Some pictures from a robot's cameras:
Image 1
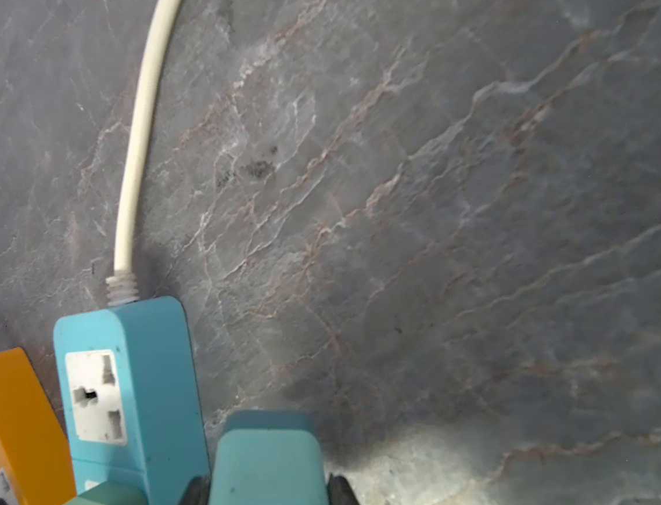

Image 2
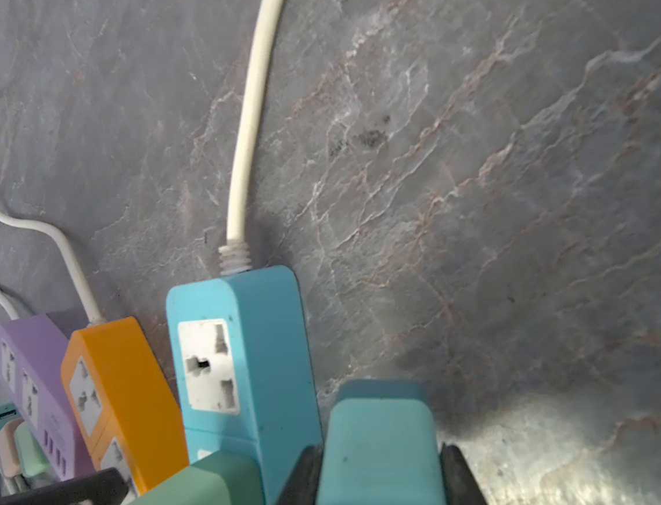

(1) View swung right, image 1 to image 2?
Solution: no
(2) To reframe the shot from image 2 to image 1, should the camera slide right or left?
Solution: right
